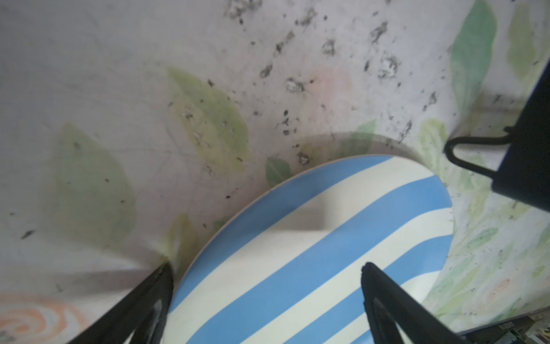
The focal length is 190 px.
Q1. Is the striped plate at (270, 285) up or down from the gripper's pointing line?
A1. down

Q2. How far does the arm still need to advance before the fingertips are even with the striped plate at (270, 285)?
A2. 0.013 m

